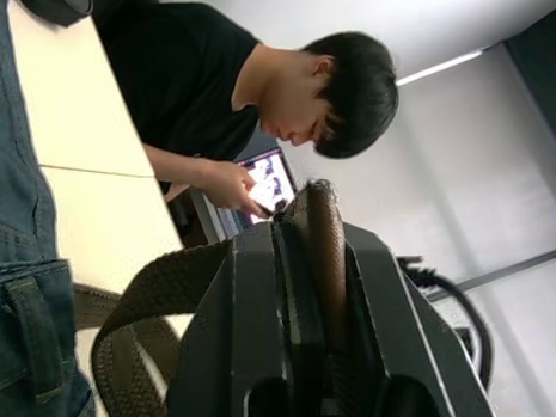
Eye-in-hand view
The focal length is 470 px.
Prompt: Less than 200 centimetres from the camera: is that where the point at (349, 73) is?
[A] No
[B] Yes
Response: [B] Yes

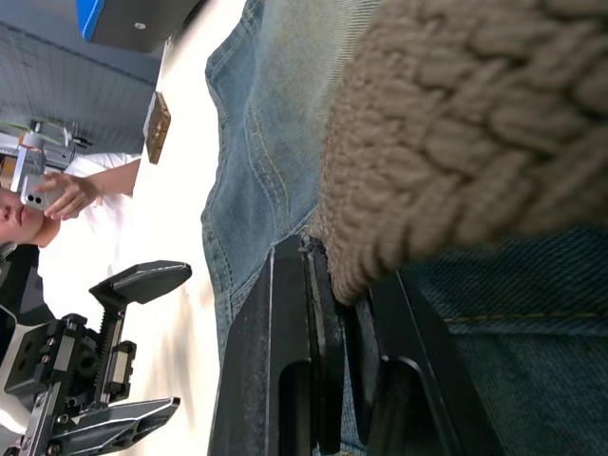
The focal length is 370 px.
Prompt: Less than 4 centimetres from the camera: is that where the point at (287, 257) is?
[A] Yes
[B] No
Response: [B] No

